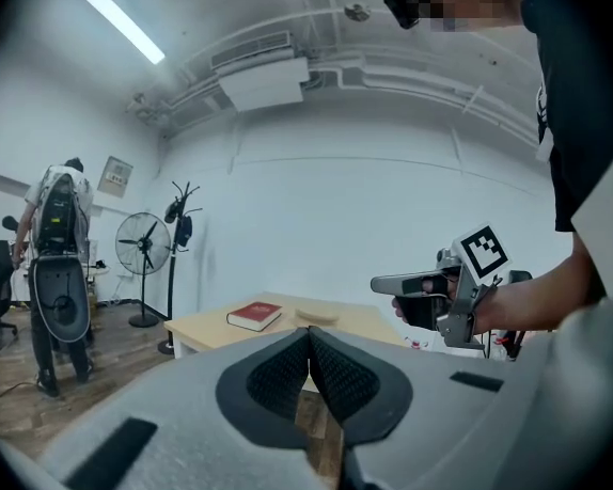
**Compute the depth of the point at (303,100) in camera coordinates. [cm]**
Around 168.8 centimeters.

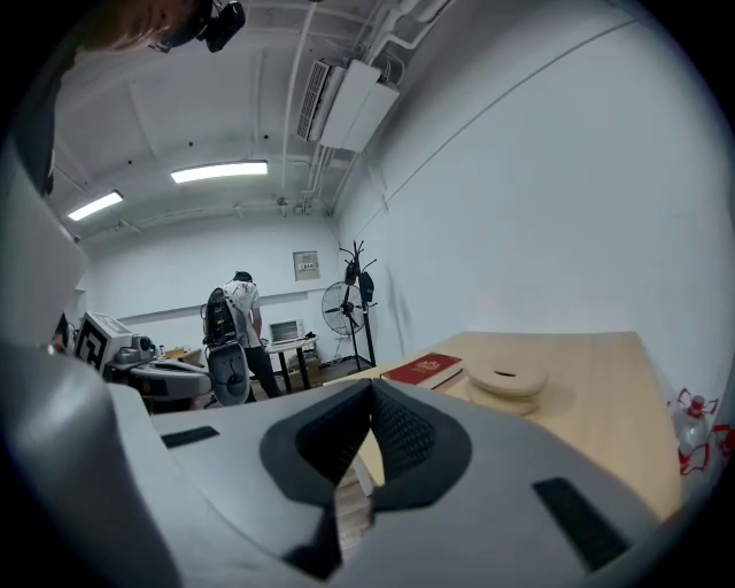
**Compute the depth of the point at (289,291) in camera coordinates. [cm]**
Around 290.2 centimeters.

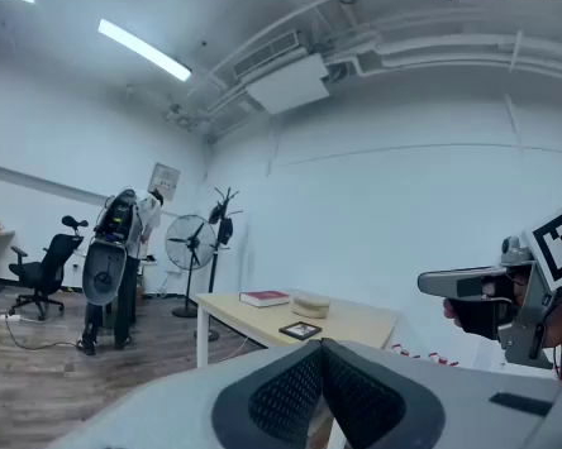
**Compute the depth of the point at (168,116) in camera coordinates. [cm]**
Around 284.8 centimeters.

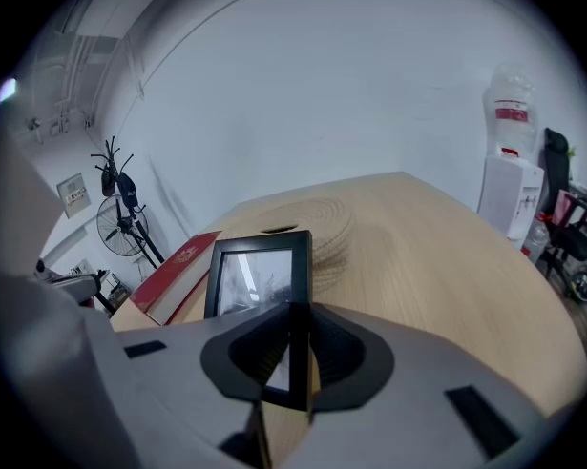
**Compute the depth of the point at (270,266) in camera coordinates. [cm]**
Around 12.6 centimeters.

